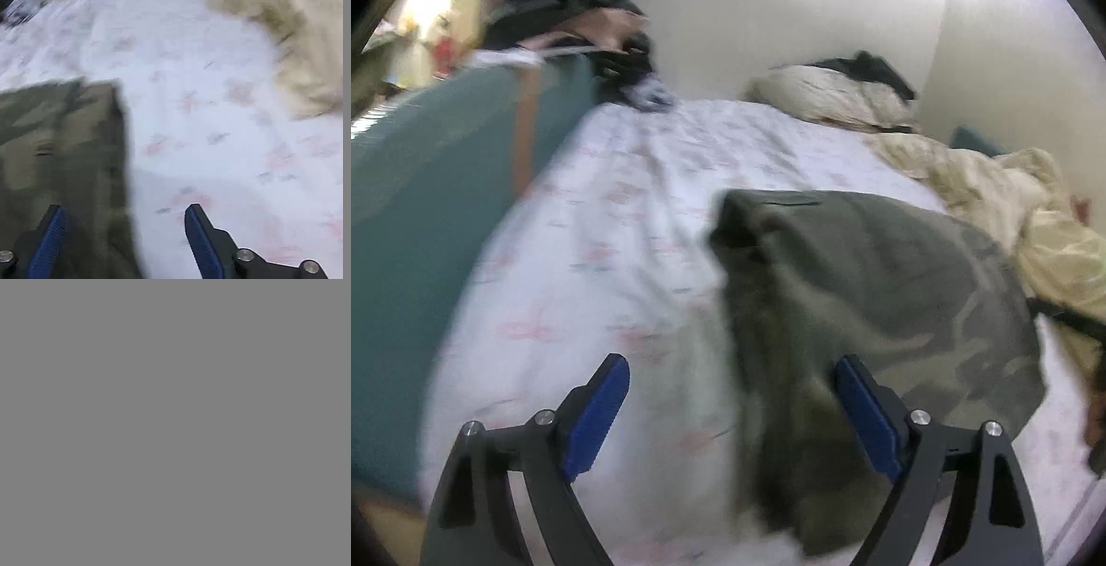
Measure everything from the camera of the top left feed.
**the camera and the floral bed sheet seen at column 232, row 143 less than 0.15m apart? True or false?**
False

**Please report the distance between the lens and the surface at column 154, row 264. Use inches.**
7.1in

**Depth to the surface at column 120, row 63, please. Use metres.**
0.408m

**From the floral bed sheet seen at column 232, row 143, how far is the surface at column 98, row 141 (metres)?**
0.178m

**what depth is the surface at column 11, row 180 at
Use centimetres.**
11.1cm

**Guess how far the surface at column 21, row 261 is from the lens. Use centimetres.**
6.1cm

